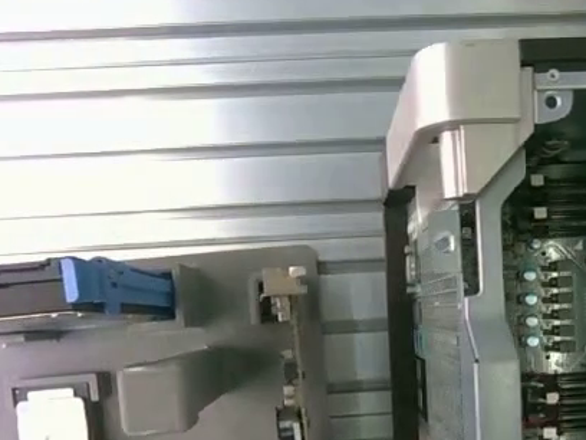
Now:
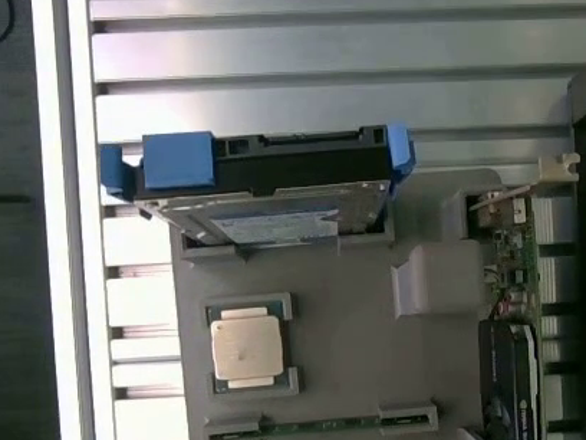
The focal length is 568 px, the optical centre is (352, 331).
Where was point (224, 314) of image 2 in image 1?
[31, 395]
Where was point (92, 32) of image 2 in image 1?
out of view
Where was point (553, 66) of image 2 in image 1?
[372, 140]
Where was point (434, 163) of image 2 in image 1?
[257, 238]
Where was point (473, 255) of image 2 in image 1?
[173, 380]
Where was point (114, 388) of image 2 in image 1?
out of view
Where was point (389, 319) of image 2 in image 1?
hidden
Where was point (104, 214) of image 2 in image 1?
out of view
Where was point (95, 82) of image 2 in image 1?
out of view
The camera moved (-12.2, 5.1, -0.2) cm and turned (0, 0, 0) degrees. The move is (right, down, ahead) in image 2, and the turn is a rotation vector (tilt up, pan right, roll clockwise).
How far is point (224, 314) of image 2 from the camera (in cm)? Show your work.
Match in image 1: (31, 395)
Lens distortion: small
Corrected for the turn = (31, 395) rotated by (0, 0, 0) degrees = (31, 395)
Disparity in x = 31 - 224 = -193 px
Pixels from centre = 31 - 352 = -321 px
Depth = (focal length * move right - pixels from centre * move ahead) / disparity = (568 * (-12.2) - (-321) * (-0.2)) / (-193) = (-6929.6 - 64.2) / (-193) = -6993.8 / (-193) = 36.2 cm
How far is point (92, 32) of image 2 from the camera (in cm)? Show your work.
Match in image 1: out of view, so can't triangulate
Estimated depth ~ 36.8 cm
